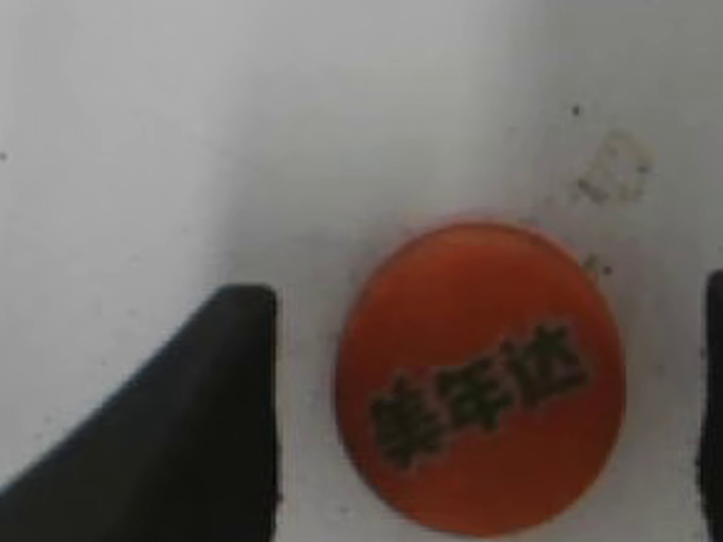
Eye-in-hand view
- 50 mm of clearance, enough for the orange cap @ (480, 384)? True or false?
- true
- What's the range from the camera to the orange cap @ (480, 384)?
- roughly 0.117 m
